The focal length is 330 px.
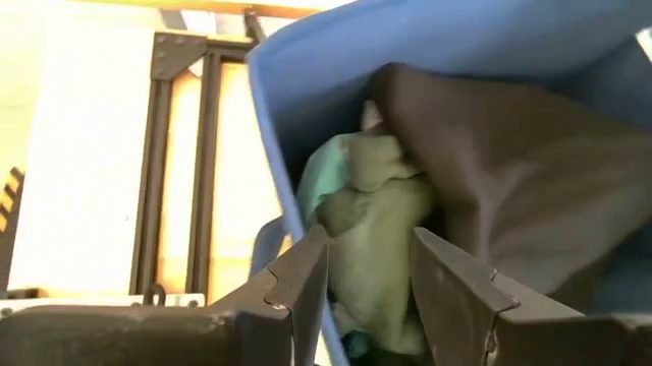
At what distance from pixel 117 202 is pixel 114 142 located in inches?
2.61

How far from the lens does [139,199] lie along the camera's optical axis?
13.70 inches

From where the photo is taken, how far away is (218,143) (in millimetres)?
383

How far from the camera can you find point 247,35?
1.307ft

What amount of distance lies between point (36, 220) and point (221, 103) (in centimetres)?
22.2

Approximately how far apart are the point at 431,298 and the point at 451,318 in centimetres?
1.2

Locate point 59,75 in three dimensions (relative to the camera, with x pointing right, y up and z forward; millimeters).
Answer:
(-293, 120, 355)

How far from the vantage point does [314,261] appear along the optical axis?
0.081 meters

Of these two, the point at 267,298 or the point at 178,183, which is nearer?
the point at 267,298

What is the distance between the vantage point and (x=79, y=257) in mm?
330

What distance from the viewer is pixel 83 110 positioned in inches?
13.92

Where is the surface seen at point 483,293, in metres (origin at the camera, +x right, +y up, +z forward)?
(0.030, -0.021, 0.063)

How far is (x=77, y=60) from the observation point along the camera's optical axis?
1.185 ft

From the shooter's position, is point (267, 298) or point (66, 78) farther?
point (66, 78)

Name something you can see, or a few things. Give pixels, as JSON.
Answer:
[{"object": "light green garment", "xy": [377, 224]}]

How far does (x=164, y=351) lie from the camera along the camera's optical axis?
0.037 m

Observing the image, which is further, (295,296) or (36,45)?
(36,45)

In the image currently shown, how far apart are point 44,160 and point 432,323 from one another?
414mm
